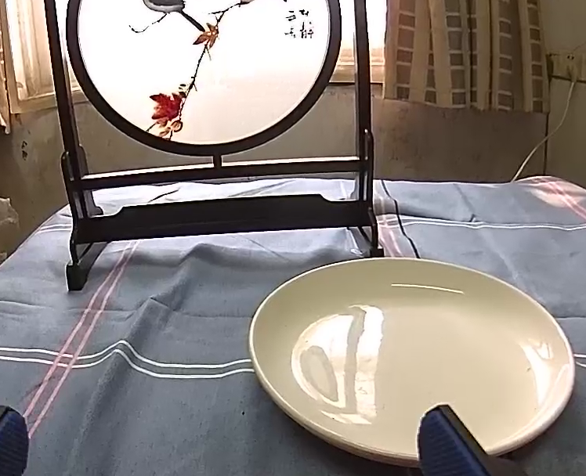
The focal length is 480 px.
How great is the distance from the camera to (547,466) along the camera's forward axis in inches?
10.09

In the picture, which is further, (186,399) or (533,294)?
(533,294)

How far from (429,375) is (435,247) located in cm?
25.3

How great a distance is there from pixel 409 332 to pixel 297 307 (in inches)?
3.93

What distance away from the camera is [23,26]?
112.5cm

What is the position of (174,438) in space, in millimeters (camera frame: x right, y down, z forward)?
(-77, 134, 294)

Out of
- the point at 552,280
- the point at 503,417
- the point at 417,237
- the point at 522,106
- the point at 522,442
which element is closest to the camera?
the point at 522,442

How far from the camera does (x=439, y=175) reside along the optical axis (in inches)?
49.98

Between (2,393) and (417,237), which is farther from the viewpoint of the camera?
(417,237)

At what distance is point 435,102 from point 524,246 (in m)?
0.57

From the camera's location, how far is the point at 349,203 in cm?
56.9

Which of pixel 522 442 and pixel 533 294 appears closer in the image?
pixel 522 442

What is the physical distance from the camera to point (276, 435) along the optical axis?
0.981ft

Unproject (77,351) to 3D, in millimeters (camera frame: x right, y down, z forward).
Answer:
(-185, 97, 379)

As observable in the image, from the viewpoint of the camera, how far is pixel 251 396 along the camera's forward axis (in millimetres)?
332

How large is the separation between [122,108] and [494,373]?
17.67 inches

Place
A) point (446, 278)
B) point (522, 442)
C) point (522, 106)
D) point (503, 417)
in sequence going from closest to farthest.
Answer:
point (522, 442)
point (503, 417)
point (446, 278)
point (522, 106)

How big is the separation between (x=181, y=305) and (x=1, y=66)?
104.1 cm

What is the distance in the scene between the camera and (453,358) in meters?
0.37

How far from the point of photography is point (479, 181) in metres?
1.26

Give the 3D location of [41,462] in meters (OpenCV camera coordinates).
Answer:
(-0.162, 0.147, 0.260)

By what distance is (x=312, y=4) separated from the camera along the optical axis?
493mm

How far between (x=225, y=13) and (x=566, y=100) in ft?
3.60
